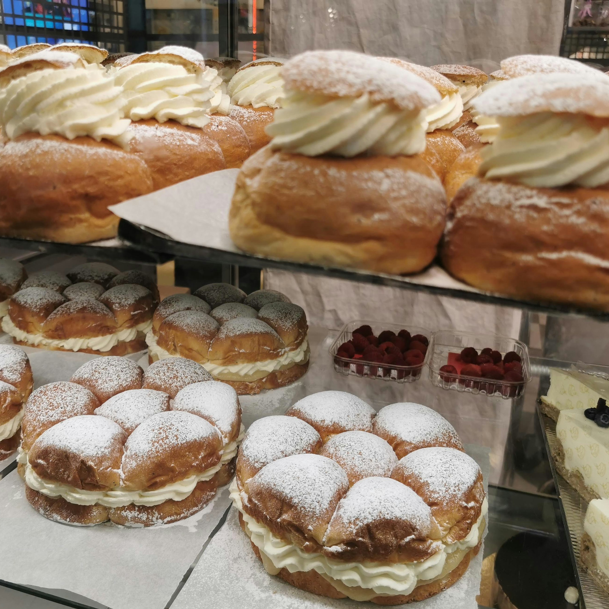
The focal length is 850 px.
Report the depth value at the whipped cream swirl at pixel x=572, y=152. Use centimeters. Around 38cm.
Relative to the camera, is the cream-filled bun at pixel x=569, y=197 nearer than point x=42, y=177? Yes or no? Yes.
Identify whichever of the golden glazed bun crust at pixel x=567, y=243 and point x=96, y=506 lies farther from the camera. Point x=96, y=506.
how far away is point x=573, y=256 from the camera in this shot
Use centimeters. Around 38cm.
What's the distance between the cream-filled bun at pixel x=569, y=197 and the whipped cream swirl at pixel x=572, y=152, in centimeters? Around 2cm.
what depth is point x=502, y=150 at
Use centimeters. Around 40cm.
